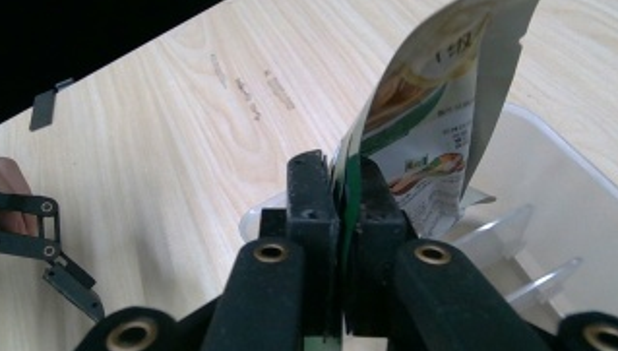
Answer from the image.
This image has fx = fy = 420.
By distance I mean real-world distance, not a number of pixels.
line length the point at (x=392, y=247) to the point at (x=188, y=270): 22.2 cm.
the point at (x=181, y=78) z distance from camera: 36.3 cm.
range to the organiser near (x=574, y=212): 16.8 cm.
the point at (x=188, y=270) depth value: 27.2 cm.
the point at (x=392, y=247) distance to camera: 7.6 cm.
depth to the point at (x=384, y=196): 8.4 cm.
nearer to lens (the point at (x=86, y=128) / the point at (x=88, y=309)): The point at (x=88, y=309).
